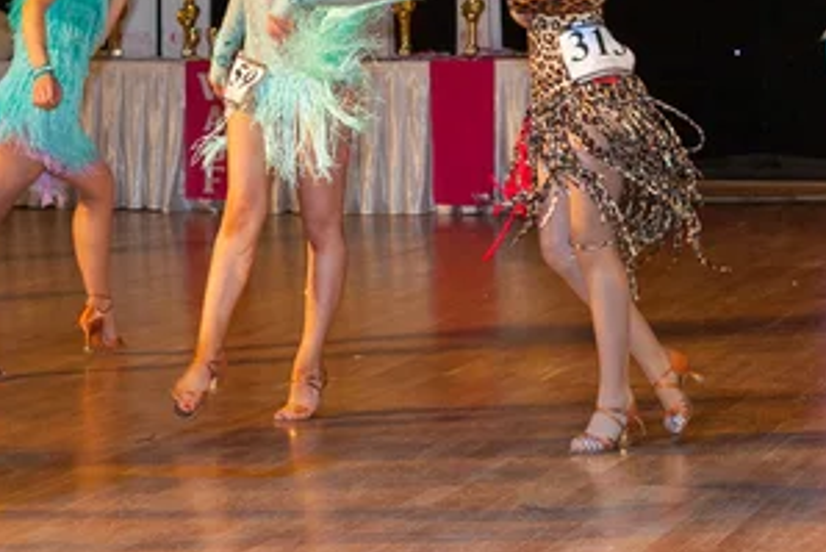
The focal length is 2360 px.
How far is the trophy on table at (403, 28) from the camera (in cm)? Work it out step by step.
Endpoints: (405, 1), (400, 56)
Real size ≈ 25.0 cm
Apparent size = √((405 − 400)² + (56 − 1)²) = 55 px
Depth = focal length × real size ÷ apparent size = 2360 × 25.0 ÷ 55 = 1072.7 cm
